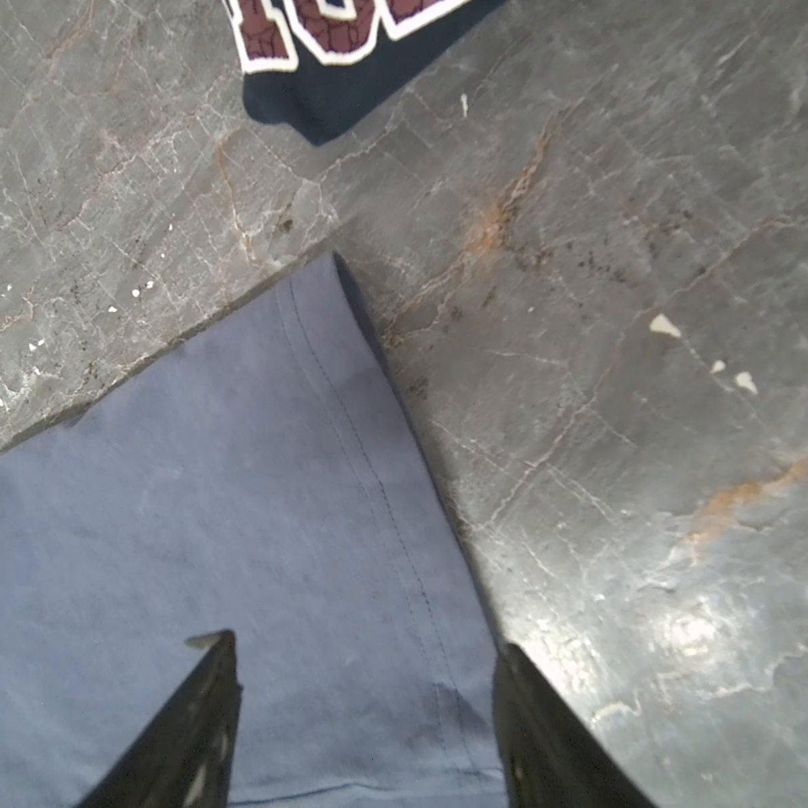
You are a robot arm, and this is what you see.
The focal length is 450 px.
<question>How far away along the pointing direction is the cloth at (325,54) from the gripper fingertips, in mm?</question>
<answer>85 millimeters along the approach axis.</answer>
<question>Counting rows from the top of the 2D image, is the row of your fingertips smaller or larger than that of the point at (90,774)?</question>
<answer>The row number is smaller for the fingertips.</answer>
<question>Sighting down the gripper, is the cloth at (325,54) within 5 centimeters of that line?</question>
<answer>No.</answer>
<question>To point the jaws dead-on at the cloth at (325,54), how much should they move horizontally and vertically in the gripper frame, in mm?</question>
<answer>Shift 10 millimeters to the left and 111 millimeters up.</answer>
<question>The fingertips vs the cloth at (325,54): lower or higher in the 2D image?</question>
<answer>The fingertips are lower in the 2D image.</answer>
